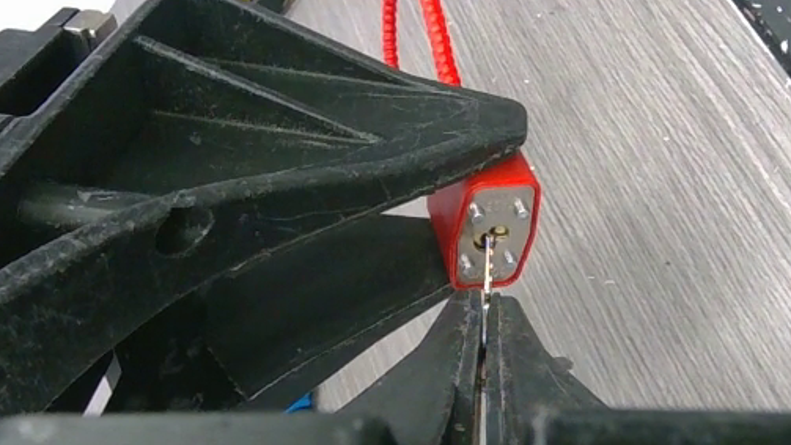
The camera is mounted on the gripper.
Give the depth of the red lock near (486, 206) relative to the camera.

0.147 m.

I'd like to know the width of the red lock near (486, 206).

0.024 m.

